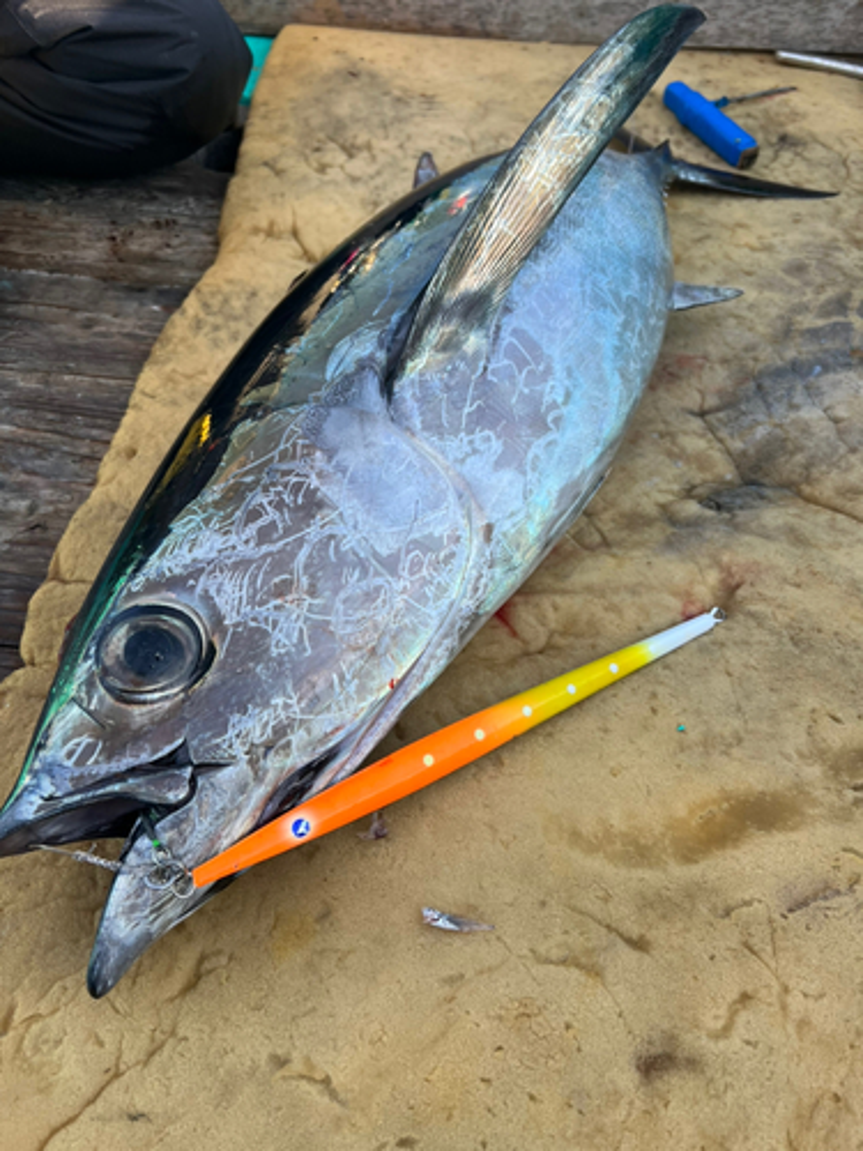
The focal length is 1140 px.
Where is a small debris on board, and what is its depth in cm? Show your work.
Position in the image: (454, 921)
Edges: (424, 917), (493, 928)
Size in the image = √((493 − 424)² + (928 − 917)²) = 70 px
Real size ≈ 2.5 cm
Depth = focal length × real size ÷ size in the image = 1140 × 2.5 ÷ 70 = 40.7 cm
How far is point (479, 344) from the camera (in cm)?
45.2
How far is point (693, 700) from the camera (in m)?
0.46
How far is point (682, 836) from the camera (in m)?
0.42
